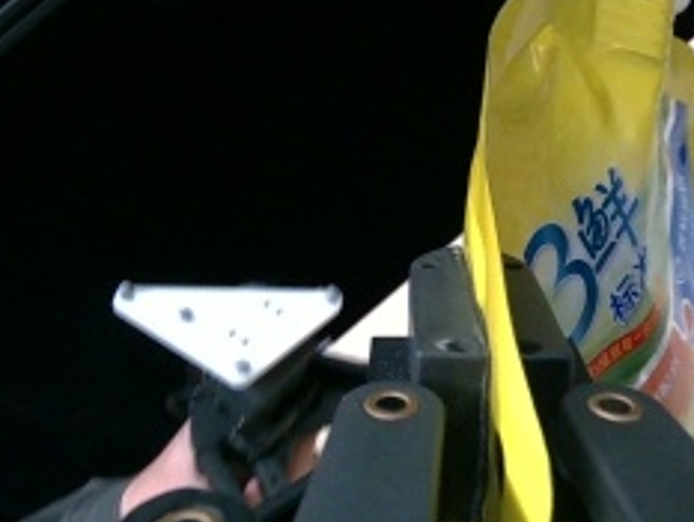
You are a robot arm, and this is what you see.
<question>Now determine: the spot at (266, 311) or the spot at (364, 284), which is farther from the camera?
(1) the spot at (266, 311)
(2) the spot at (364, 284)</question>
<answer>2</answer>
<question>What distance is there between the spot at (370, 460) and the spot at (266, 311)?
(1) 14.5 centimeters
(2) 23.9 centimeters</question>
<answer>2</answer>
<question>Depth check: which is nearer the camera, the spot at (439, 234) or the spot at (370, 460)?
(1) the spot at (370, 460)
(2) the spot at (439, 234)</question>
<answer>1</answer>
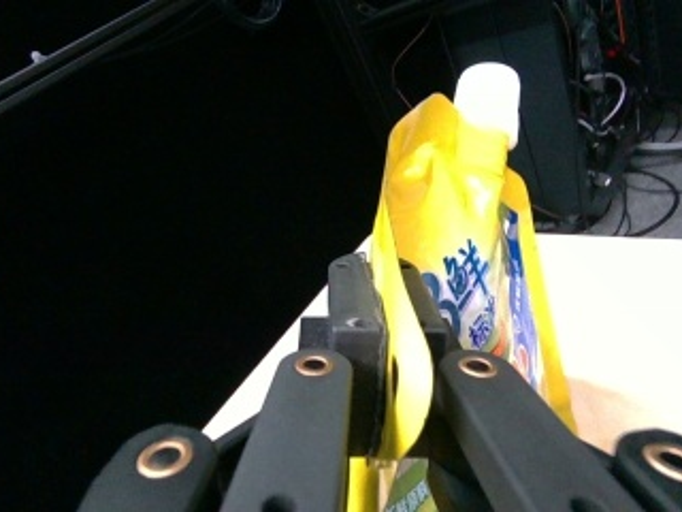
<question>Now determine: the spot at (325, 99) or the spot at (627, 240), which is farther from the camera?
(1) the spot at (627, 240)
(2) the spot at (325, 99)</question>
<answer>2</answer>
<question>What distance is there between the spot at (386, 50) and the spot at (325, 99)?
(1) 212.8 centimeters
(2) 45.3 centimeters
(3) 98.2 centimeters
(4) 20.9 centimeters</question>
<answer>4</answer>
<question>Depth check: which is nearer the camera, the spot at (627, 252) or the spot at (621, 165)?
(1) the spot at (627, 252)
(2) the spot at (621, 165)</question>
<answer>1</answer>
